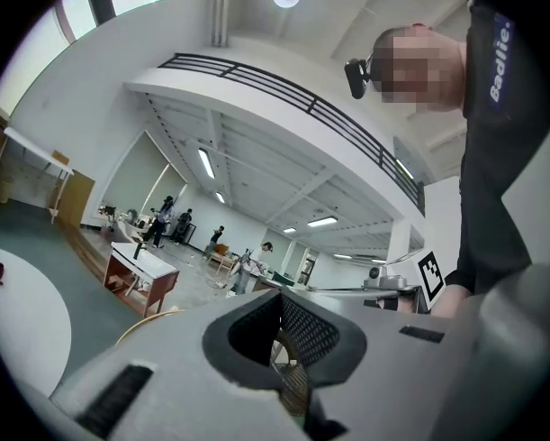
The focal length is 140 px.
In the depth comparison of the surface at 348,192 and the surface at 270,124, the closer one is the surface at 270,124.
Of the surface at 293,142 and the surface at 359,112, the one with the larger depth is the surface at 359,112.
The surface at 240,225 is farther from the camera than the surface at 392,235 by 3.31 metres.
